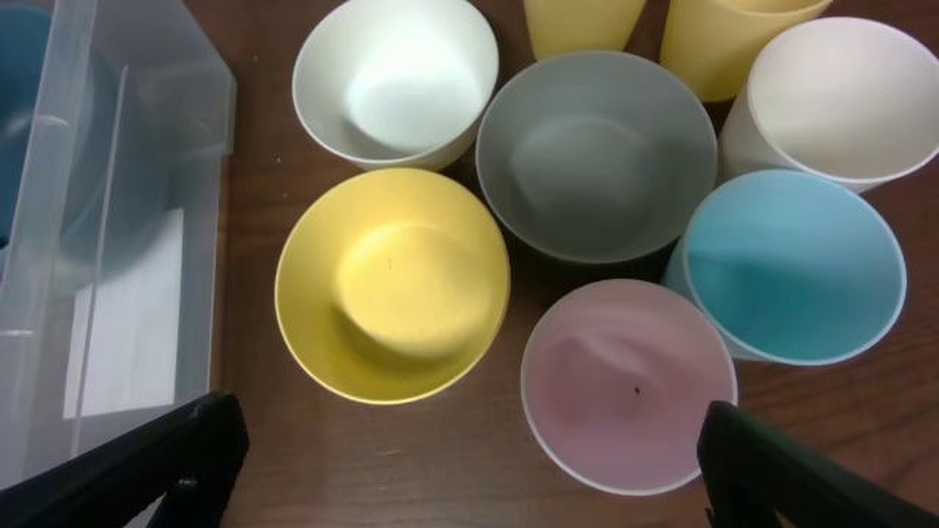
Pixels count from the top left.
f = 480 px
Prompt: Along the gripper's pointing direction, how far is the fingertip plane from the white cup at (396, 71)?
(a) 58.5 centimetres (b) 26.8 centimetres (c) 18.2 centimetres (d) 39.6 centimetres
Response: b

Prompt: does the tool need to go right to center on the white cup at (396, 71)
(a) Yes (b) No
Response: b

Prompt: Work out how far the gripper fingertips are from the light blue cup at (787, 266).
(a) 98.9 centimetres (b) 9.7 centimetres (c) 21.0 centimetres (d) 45.5 centimetres
Response: c

Prompt: The pink cup at (627, 367) within 30 centimetres of the fingers' ends?
(a) No (b) Yes
Response: b

Prompt: The yellow bowl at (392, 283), left of the hand or right of it?
(a) left (b) right
Response: a

